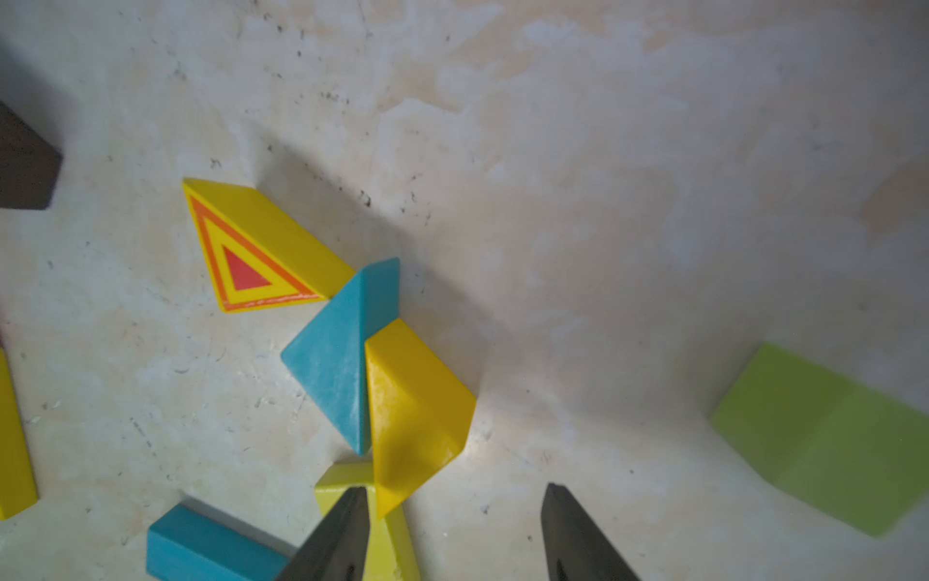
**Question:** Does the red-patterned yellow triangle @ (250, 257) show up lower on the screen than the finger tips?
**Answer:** No.

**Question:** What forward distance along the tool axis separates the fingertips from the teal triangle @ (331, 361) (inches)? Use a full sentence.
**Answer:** Moving straight along its axis, the tool tip reaches the level of the teal triangle @ (331, 361) after 0.8 in.

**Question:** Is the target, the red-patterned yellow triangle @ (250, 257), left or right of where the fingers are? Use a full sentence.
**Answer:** To line up with the red-patterned yellow triangle @ (250, 257), the gripper must shift left.

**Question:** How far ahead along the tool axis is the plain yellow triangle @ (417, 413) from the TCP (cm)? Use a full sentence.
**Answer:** Along the gripper's pointing direction, the plain yellow triangle @ (417, 413) lies ahead of the fingertips by 1.2 cm.

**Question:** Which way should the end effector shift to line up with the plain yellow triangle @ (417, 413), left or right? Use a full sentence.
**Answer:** To line up with the plain yellow triangle @ (417, 413), the gripper must shift left.

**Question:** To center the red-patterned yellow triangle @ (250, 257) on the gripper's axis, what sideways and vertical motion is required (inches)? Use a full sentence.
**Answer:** To line the gripper up with the red-patterned yellow triangle @ (250, 257) in its own frame, it should move 2.6 in to the left and 2.2 in up.

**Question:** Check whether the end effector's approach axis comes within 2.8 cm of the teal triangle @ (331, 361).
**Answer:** no

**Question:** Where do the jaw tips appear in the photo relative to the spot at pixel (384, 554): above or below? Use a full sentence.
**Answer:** In the photo, the jaw tips are above the spot at pixel (384, 554).

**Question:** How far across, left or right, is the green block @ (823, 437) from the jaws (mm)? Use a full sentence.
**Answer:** To be in line with the green block @ (823, 437), the fingertips should slide 87 mm to the right.

